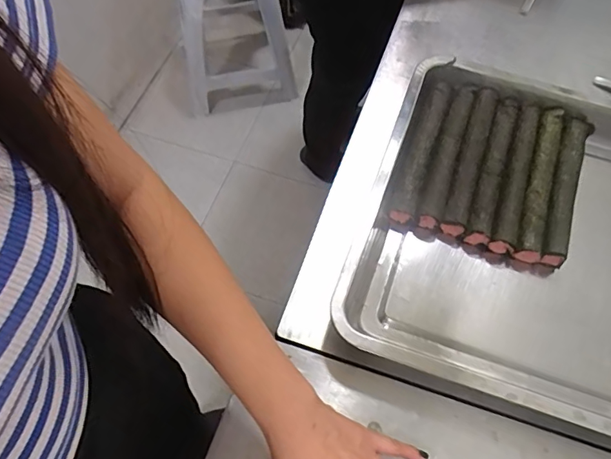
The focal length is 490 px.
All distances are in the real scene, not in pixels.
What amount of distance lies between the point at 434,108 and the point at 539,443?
0.384 meters

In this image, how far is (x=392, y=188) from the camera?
21.64 inches

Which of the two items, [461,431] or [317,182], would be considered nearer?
[461,431]

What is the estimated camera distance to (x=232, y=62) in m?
1.787

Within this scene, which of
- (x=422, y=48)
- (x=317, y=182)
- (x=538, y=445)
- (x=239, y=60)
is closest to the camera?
(x=538, y=445)

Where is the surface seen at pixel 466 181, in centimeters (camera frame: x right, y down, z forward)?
(18.1, -5.4, 54.7)

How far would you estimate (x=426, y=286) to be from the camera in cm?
51.9

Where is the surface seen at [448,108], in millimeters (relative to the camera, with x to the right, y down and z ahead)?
(175, -148, 595)

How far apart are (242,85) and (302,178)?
0.407m

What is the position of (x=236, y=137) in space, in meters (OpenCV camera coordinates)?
(-0.223, -0.298, 1.607)

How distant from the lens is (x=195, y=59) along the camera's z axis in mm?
1481

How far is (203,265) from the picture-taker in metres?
0.365

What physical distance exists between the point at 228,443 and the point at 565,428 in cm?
31.6

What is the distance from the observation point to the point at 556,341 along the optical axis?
49.1cm

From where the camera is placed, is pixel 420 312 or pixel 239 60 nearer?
pixel 420 312

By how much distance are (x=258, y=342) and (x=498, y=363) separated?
0.259 meters

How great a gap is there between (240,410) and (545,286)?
348mm

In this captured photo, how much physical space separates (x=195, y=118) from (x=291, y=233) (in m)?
0.521

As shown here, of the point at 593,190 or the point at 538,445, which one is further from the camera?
the point at 593,190

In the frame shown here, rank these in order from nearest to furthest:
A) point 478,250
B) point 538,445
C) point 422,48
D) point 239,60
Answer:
point 538,445 → point 478,250 → point 422,48 → point 239,60

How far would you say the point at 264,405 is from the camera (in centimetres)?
35.5

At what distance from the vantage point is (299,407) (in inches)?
14.24

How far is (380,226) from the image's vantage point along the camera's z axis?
0.567m
